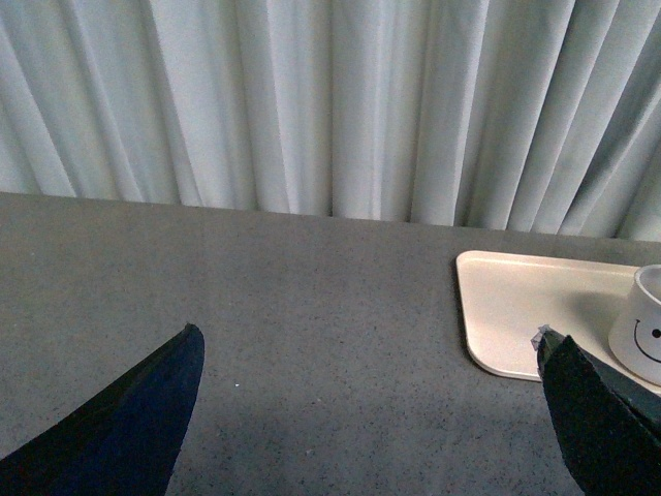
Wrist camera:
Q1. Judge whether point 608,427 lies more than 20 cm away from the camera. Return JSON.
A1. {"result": false}

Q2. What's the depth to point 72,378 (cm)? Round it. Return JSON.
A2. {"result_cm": 39}

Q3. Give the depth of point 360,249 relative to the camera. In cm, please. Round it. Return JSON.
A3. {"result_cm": 61}

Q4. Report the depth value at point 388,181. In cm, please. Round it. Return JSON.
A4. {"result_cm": 67}

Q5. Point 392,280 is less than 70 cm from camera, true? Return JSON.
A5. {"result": true}

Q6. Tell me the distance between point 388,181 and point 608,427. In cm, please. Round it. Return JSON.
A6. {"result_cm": 61}

